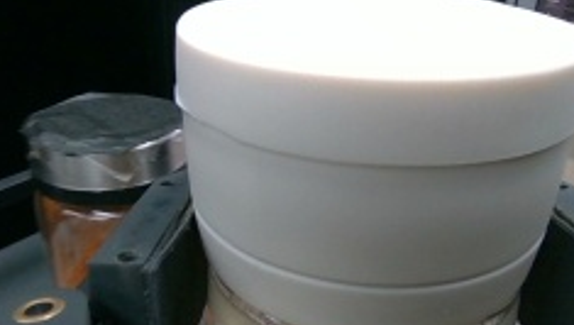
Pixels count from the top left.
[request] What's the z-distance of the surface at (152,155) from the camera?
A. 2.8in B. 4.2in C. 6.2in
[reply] C
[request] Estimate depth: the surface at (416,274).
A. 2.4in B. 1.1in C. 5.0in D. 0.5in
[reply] A
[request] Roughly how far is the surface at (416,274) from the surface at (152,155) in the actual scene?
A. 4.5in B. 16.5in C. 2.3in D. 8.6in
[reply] A
